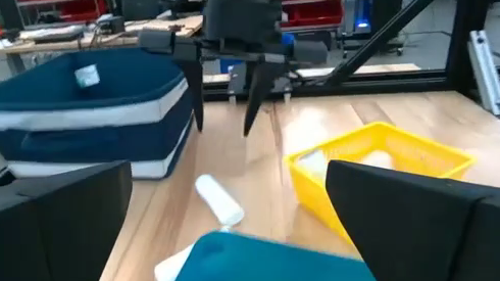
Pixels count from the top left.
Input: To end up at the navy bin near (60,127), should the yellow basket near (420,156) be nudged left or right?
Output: left
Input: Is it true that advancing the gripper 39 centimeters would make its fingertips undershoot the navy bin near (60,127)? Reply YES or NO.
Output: NO
